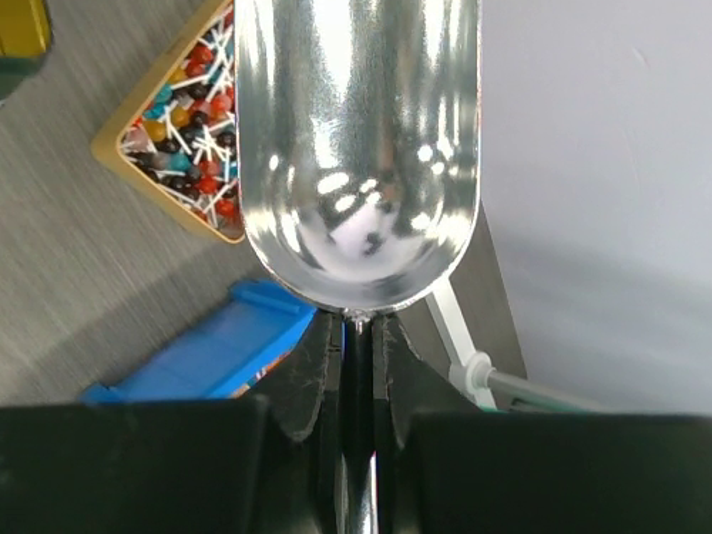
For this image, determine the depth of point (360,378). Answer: The depth is 11.4 centimetres.
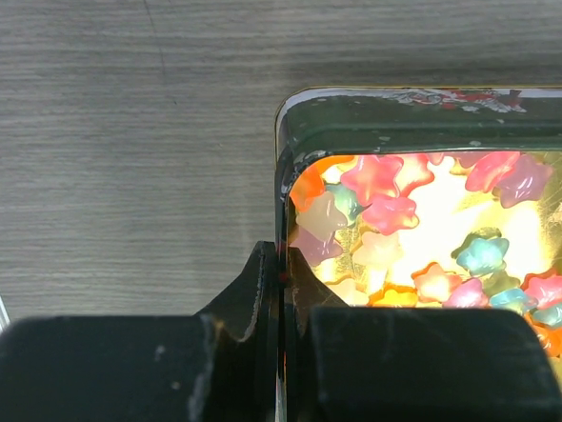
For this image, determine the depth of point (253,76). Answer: The depth is 17.8 centimetres.
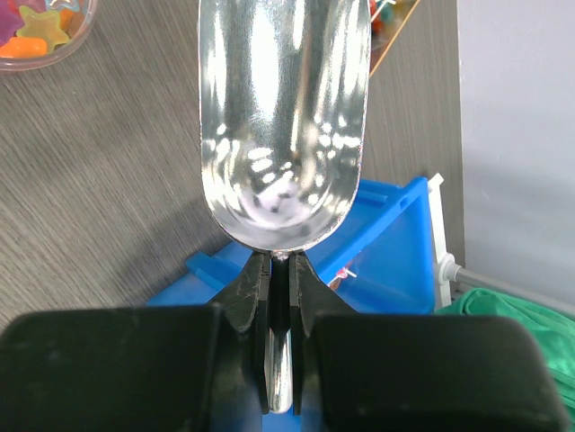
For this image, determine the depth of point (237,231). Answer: The depth is 12.2 centimetres.
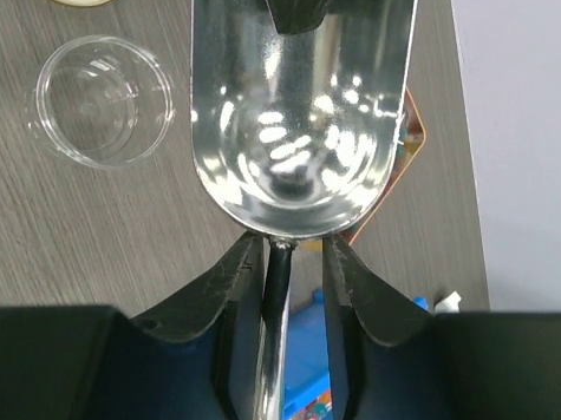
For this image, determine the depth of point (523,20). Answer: The depth is 55.3 centimetres.
